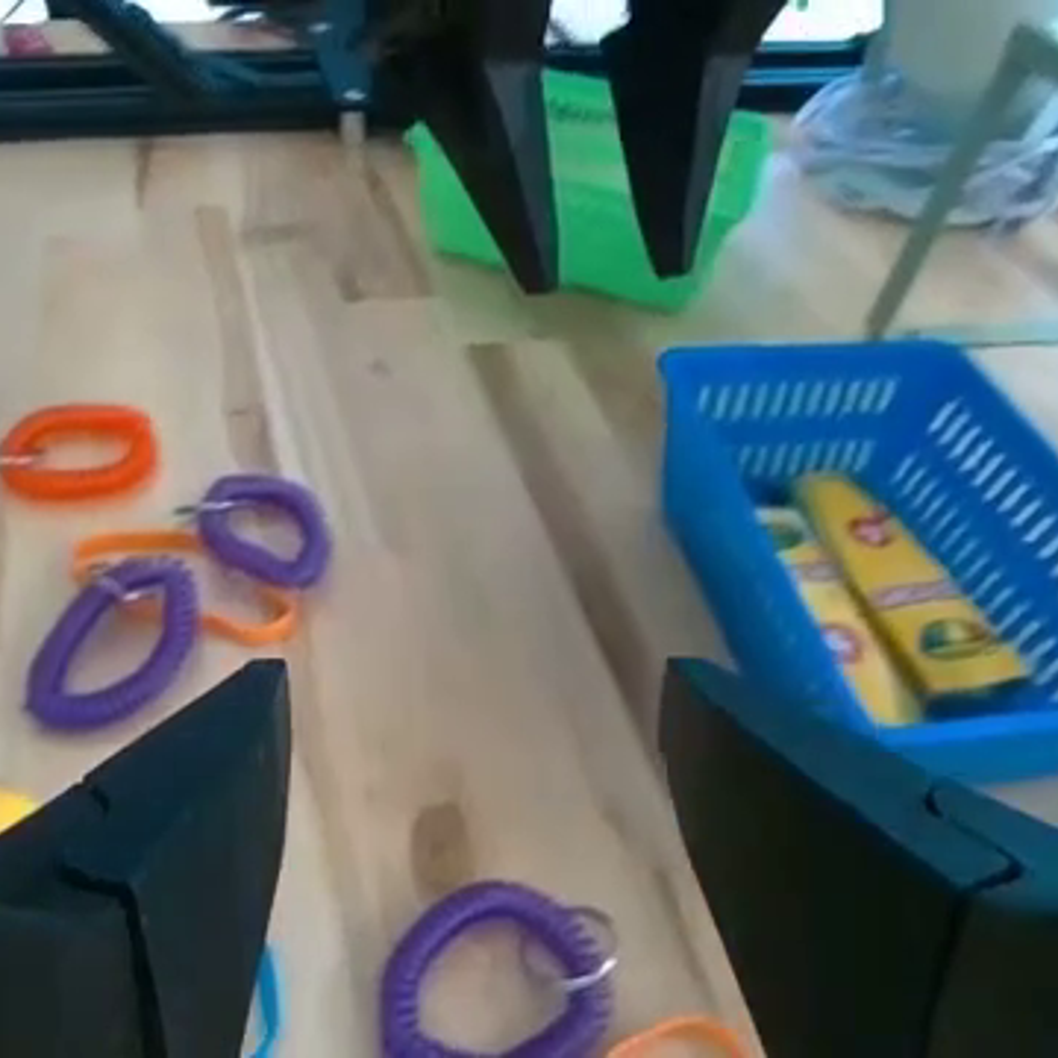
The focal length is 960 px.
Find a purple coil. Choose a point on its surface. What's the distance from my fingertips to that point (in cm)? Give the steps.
Where the fingertips would meet: pixel (498, 690), depth ≈ 10.9 cm
Purple coil: pixel (74, 709), depth ≈ 26.5 cm
Forward = object depth − fingertip depth = 26.5 − 10.9 = 15.6 cm
Right of the fingertips ≈ -10.3 cm
Down from the fingertips ≈ 3.2 cm
Straight-line distance = √(forward² + right² + down²) = √(15.6² + (-10.3)² + 3.2²) = 19.0 cm
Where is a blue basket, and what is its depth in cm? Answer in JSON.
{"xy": [886, 409], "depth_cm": 34.6}
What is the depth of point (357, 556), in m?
0.32
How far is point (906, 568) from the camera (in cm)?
30.7
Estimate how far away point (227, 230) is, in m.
0.47
